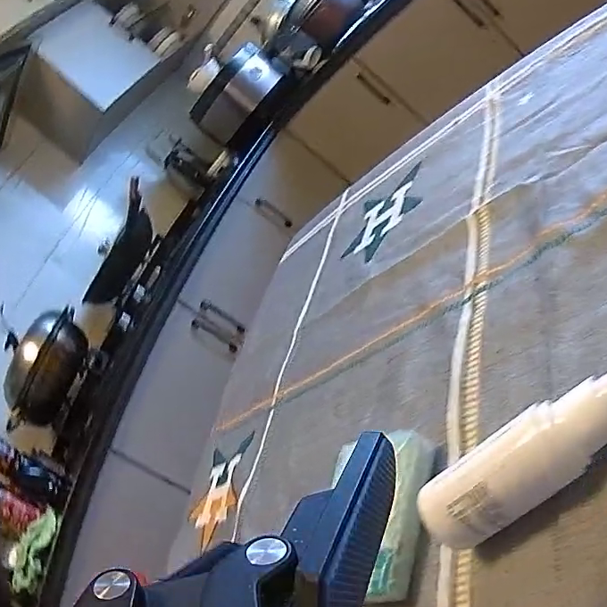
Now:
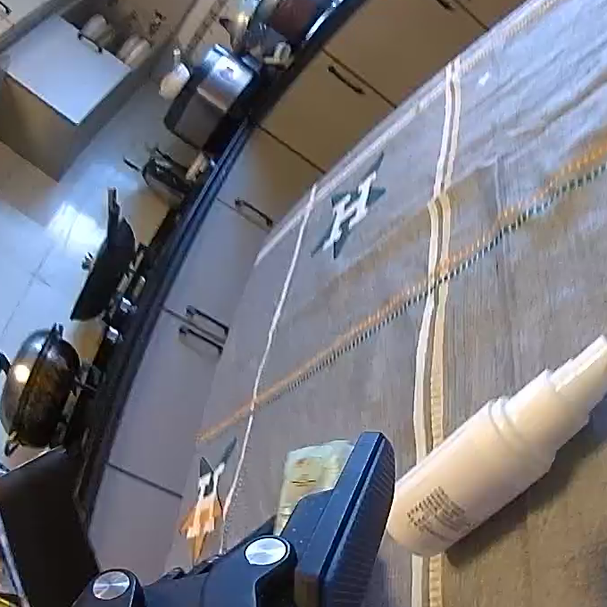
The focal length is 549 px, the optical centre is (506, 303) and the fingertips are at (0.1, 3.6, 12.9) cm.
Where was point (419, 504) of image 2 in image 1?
[458, 498]
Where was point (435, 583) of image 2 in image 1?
[463, 577]
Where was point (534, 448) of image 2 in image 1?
[576, 449]
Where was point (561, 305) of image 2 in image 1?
[600, 319]
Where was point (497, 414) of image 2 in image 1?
[541, 417]
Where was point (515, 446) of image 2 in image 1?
[558, 447]
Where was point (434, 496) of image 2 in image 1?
[474, 491]
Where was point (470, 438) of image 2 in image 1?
[513, 437]
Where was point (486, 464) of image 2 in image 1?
[530, 462]
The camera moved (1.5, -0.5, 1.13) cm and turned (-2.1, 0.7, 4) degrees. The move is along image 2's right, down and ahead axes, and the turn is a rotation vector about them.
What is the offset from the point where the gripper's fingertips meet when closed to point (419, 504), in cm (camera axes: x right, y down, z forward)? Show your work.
In image 1: (458, 498)
Lens distortion: too large to triangulate
Depth by eye ~ 17.0 cm
Right of the camera ~ -2.9 cm
Down from the camera ~ 6.6 cm
From the fingertips = (right, down, depth) - fingertips = (-2.9, 6.6, 17.0) - (0.1, 3.6, 12.9) = (-3.0, 3.0, 4.1) cm
Between the fingers? no
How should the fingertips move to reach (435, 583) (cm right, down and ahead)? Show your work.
In image 1: (463, 577)
Lens distortion: too large to triangulate
Depth by eye ~ 18.4 cm
Right of the camera ~ -2.6 cm
Down from the camera ~ 10.4 cm
From the fingertips = (right, down, depth) - fingertips = (-2.6, 10.4, 18.4) - (0.1, 3.6, 12.9) = (-2.7, 6.8, 5.5) cm
Between the fingers? no
